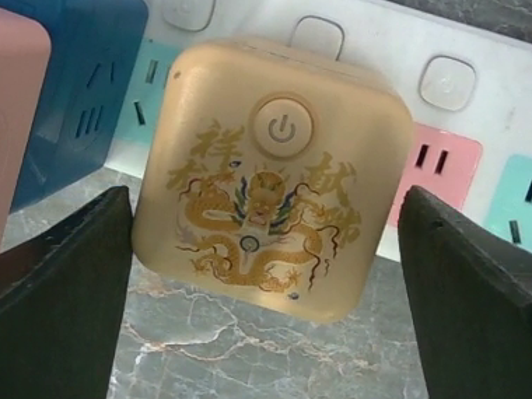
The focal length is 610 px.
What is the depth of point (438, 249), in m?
0.113
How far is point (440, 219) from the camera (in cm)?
11.8
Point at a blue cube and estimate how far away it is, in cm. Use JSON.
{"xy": [60, 59], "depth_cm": 14.0}
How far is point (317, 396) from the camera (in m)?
0.238
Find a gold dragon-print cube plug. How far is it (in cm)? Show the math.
Location: (277, 175)
Edge pixels: (153, 138), (387, 211)
Span in pixels = √((387 - 153)² + (211 - 138)²) = 245 px
Real span ≈ 5.5 cm
Distance = focal length · real span / span in pixels = 610 · 5.5 / 245 = 13.7 cm
